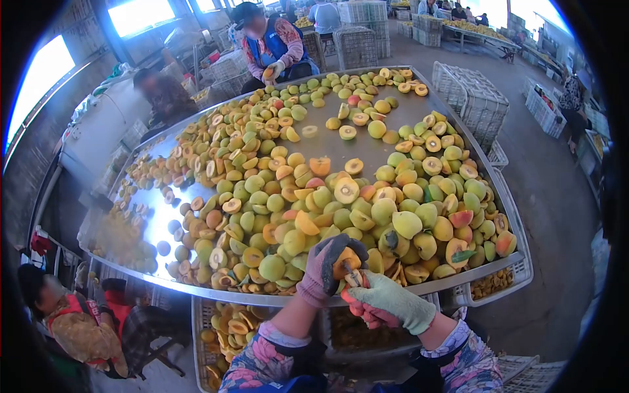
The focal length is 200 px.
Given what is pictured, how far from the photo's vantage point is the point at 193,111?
1.475 metres

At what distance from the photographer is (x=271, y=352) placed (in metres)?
0.262

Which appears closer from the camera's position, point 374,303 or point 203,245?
point 374,303

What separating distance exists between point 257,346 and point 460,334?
0.343m

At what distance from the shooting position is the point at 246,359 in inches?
10.09

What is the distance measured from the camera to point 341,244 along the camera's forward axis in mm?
307

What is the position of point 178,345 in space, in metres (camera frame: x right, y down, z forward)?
(-0.791, 0.906, 0.748)

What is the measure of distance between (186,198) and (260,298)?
59.7 cm

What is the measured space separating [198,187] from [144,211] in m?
0.432

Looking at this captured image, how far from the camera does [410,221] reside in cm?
36.4

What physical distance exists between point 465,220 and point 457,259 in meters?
0.087

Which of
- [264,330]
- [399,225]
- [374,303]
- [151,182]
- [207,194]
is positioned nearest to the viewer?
[374,303]

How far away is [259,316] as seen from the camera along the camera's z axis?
514 millimetres

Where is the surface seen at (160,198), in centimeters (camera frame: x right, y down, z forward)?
(-81.0, 2.1, 86.7)

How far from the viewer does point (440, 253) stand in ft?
1.269

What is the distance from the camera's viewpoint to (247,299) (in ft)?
1.335

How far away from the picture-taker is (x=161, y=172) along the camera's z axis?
889 millimetres

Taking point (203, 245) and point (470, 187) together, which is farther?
point (203, 245)

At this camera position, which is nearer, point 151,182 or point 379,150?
point 379,150

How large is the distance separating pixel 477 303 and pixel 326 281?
0.529 meters

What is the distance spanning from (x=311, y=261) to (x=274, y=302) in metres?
0.175

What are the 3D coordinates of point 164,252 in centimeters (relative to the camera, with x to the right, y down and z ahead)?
(-57.3, 22.7, 61.5)

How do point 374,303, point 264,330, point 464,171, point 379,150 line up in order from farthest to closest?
1. point 379,150
2. point 464,171
3. point 264,330
4. point 374,303
